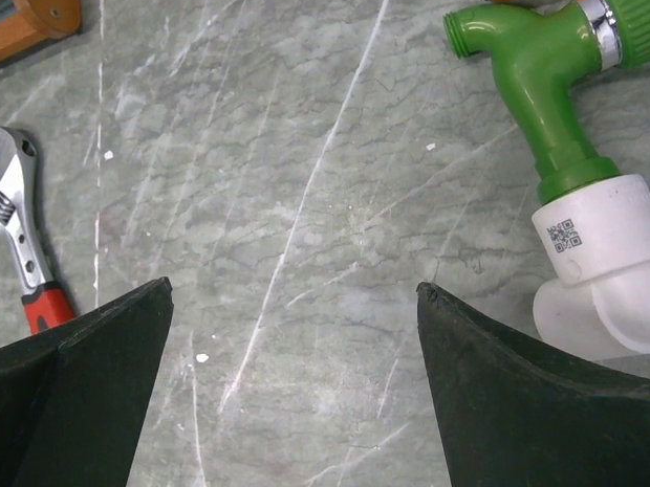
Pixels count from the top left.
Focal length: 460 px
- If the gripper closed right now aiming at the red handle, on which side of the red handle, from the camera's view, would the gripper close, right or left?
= right
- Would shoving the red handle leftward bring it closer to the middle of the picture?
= no
